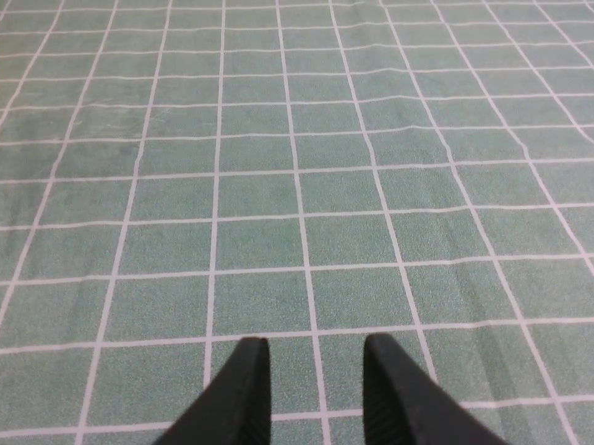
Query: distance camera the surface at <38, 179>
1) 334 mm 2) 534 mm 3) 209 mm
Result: 1) 334 mm
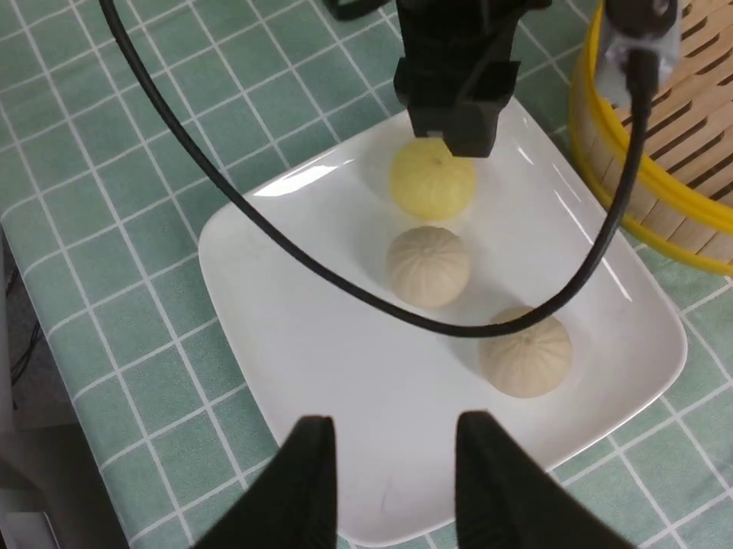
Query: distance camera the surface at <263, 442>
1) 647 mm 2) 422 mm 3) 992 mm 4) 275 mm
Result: 2) 422 mm
